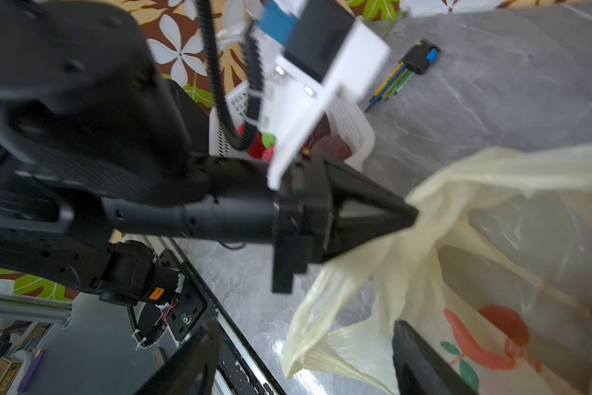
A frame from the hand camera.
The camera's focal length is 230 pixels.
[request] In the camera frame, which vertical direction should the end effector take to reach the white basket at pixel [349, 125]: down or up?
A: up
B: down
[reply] A
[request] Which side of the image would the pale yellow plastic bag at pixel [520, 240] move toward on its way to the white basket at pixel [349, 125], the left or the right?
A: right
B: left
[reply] B
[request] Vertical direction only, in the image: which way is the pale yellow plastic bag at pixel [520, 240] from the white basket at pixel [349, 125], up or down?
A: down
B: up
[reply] A
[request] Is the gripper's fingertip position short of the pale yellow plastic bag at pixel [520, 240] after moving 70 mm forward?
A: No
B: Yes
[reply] B
